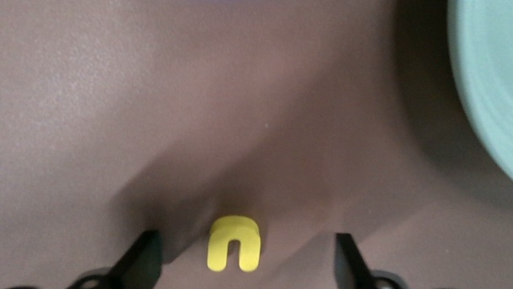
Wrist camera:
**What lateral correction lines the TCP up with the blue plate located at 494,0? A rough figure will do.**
10 centimeters to the right

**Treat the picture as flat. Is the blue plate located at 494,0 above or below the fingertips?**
above

